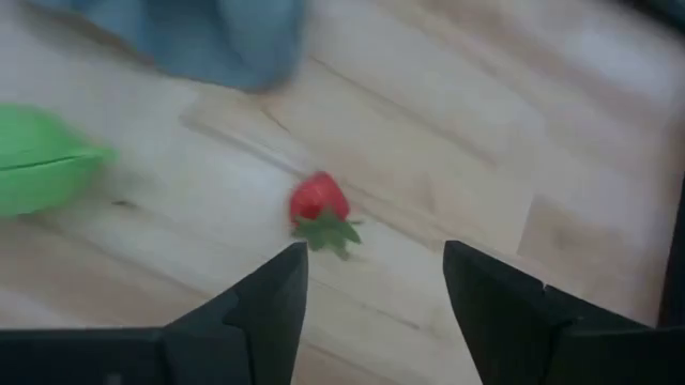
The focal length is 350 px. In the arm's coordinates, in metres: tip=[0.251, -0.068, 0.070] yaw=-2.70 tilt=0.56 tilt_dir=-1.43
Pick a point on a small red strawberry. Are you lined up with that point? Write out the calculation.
Small red strawberry: pixel (319, 200)
Spot straight below the gripper: (333, 254)
Gap right in the image: about -0.010 m
Gap up in the image: about 0.029 m
Image right, in the arm's axes = (cos(yaw), sin(yaw)) = (cos(-2.70), sin(-2.70)) = (-0.904, -0.427)
Image up, in the arm's axes = (-sin(yaw), cos(yaw)) = (0.427, -0.904)
Move = gap right * image right + gap up * image up = -0.010 * (-0.904, -0.427) + 0.029 * (0.427, -0.904) = (0.021, -0.022) m
Goal = tip + move = (0.251, -0.068) + (0.021, -0.022) = (0.272, -0.090) m
Length of the move = sqrt(0.021^2 + (-0.022)^2) = 0.030 m
Lined up (within 0.02 m)? 0.030 >= 0.02, so no
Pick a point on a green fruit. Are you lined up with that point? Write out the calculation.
Green fruit: pixel (37, 165)
Spot straight below the gripper: (333, 254)
Gap right in the image: about -0.129 m
Gap up in the image: about 0.036 m
Image right, in the arm's axes = (cos(yaw), sin(yaw)) = (cos(-2.70), sin(-2.70)) = (-0.904, -0.427)
Image up, in the arm's axes = (-sin(yaw), cos(yaw)) = (0.427, -0.904)
Move = gap right * image right + gap up * image up = -0.129 * (-0.904, -0.427) + 0.036 * (0.427, -0.904) = (0.132, 0.023) m
Goal = tip + move = (0.251, -0.068) + (0.132, 0.023) = (0.383, -0.045) m
Length of the move = sqrt(0.132^2 + 0.023^2) = 0.134 m
Lined up (within 0.02 m)? 0.134 >= 0.02, so no
